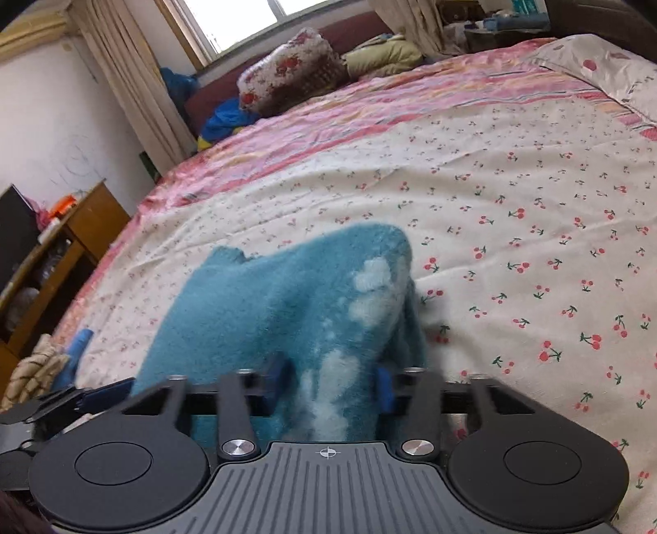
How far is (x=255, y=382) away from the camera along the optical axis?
99mm

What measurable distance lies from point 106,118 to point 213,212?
220.9cm

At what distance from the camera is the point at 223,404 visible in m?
0.075

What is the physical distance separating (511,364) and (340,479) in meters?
0.163

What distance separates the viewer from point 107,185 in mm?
1733

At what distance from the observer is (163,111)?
1786mm

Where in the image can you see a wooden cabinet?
(53, 255)

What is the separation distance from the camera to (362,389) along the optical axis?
0.359 ft

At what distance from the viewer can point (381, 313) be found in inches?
5.11

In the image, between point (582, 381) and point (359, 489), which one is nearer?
point (359, 489)

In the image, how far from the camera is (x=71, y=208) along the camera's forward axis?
113.1 centimetres

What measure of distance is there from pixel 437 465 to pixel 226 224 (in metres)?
0.513

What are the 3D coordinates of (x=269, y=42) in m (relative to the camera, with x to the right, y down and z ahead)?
(-0.424, -1.711, 1.643)

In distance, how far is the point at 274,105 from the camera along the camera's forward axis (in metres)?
1.421

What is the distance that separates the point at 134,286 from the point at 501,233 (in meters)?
0.595

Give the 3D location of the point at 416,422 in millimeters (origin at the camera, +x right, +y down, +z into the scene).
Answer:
(21, 33, 66)

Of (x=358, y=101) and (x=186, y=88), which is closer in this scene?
(x=358, y=101)

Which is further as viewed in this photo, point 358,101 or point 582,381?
point 358,101
